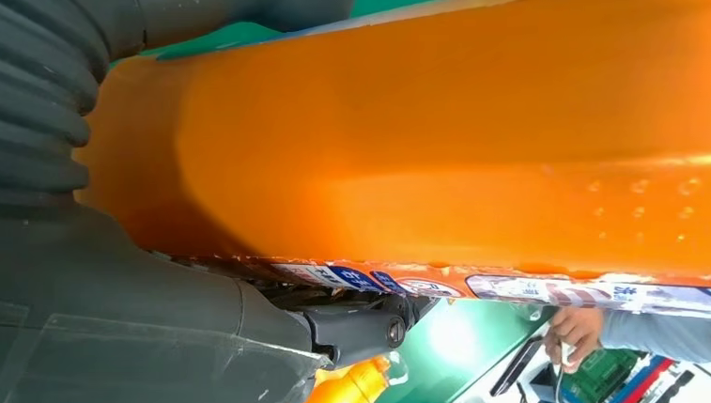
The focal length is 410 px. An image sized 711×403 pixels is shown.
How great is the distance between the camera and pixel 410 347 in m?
0.55

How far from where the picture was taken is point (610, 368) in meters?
2.41

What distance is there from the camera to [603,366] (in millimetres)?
2397

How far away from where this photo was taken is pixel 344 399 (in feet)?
1.34

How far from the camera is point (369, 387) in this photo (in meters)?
0.43

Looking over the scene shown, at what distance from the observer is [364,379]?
0.42 meters

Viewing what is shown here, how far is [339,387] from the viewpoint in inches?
16.24
